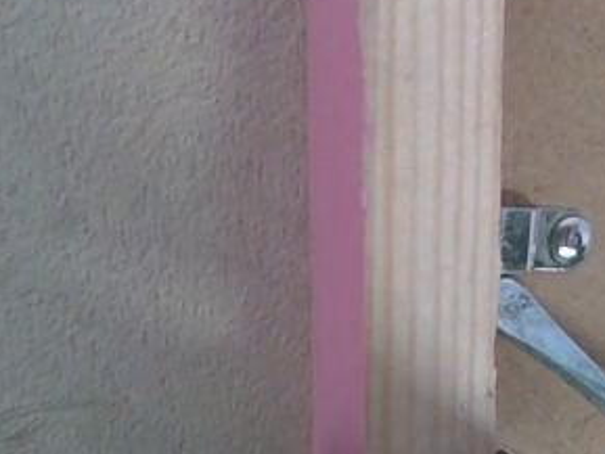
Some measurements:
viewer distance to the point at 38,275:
9 centimeters.
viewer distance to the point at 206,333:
10 centimeters.
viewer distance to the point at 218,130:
9 centimeters.
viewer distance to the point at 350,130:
8 centimeters.
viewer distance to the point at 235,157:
9 centimeters.
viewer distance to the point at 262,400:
10 centimeters.
